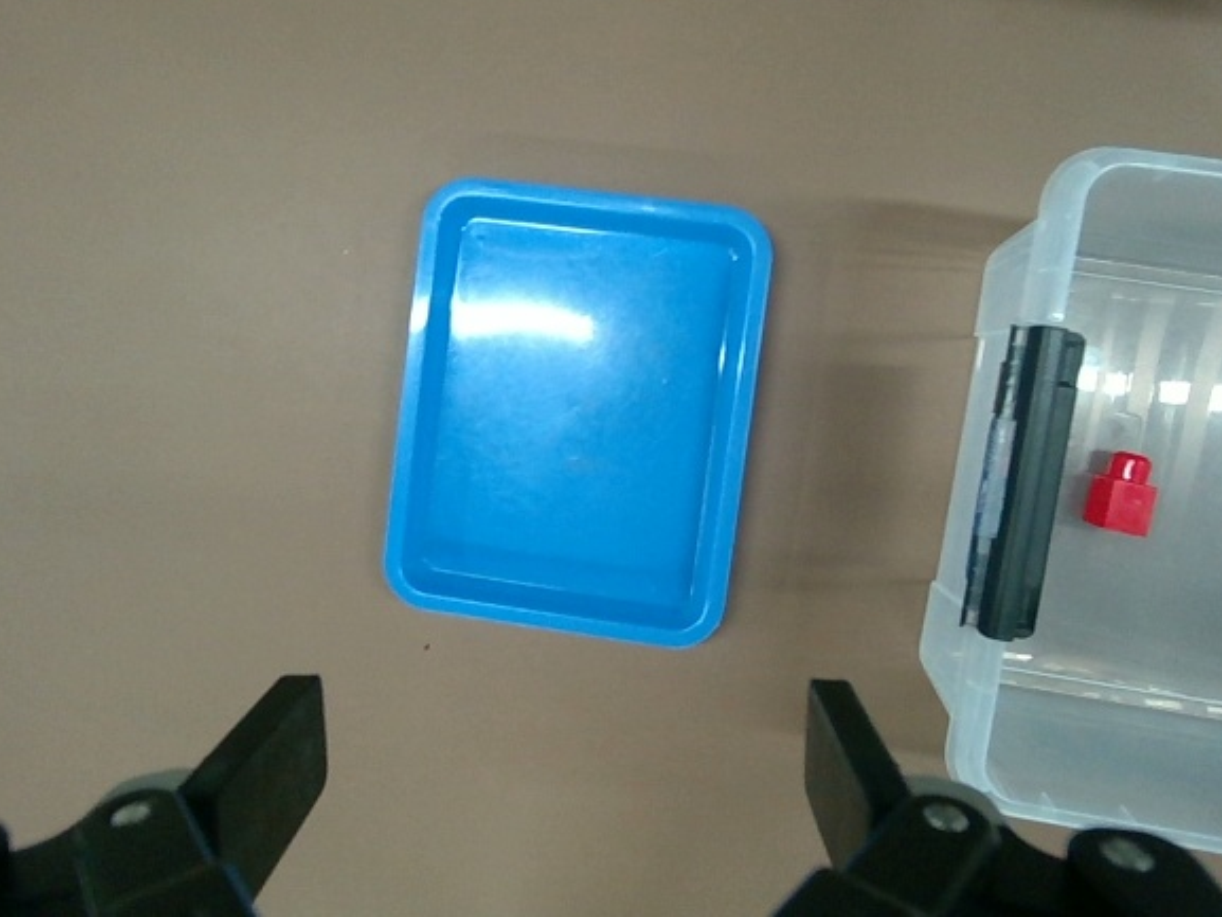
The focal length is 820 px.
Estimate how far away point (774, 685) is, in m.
0.65
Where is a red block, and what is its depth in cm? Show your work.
Position in the image: (1121, 496)
Edge pixels: (1113, 529), (1133, 451)
Apparent size = sqrt((1133 - 1113)^2 + (529 - 451)^2) = 81 px
Physical size ≈ 5.8 cm
Distance from the camera = focal length * physical size / apparent size = 820 * 5.8 / 81 = 58.7 cm
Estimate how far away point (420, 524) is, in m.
0.65
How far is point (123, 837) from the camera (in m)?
0.10
